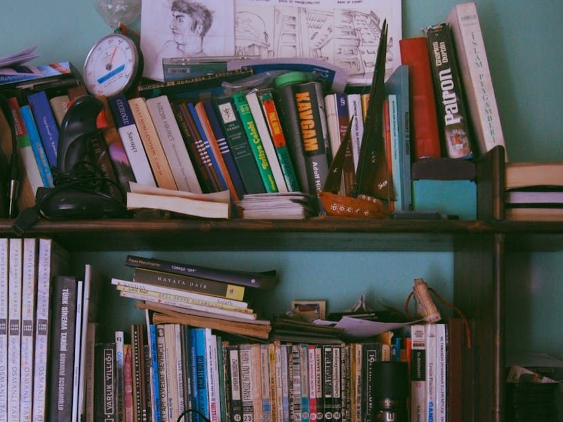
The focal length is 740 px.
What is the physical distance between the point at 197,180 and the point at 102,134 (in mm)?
200

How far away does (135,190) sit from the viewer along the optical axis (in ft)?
4.15

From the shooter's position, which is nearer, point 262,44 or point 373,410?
point 373,410

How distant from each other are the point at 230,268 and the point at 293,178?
0.25 metres

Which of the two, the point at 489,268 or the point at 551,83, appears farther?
the point at 551,83

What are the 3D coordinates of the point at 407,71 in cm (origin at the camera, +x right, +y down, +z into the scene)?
(24, -26, 141)

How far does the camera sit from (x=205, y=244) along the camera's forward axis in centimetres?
141

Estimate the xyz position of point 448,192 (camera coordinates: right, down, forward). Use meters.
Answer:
(0.30, -0.03, 1.36)

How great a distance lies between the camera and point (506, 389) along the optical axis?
1325 mm

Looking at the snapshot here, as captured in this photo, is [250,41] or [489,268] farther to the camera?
[250,41]

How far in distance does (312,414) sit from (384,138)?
53cm

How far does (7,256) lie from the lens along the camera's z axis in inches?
48.6

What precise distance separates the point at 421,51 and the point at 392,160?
227mm

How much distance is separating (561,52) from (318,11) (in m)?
0.52

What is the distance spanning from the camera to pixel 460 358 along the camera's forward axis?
4.37ft

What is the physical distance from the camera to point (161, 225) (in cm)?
122

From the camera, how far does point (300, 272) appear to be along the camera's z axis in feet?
4.96

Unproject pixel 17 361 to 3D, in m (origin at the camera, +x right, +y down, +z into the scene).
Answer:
(-0.45, 0.26, 1.23)

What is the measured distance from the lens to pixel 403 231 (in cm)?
125

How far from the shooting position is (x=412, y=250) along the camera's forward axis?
1.50 m

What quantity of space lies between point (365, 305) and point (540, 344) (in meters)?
0.38
